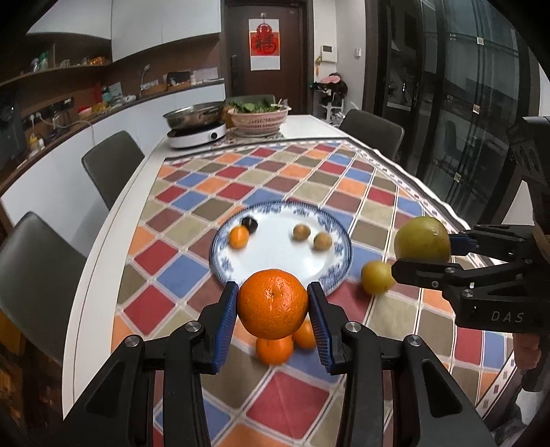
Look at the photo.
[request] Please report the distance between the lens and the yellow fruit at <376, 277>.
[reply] Estimated at 0.239 metres.
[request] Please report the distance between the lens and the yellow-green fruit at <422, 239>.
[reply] Estimated at 0.125 metres.
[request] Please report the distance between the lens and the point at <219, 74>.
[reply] Estimated at 1.587 metres.
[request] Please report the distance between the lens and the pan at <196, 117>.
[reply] Estimated at 0.647 metres.
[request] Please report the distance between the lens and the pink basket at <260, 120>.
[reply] Estimated at 0.696 metres.
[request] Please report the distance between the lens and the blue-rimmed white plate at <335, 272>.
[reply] Estimated at 0.283 metres.
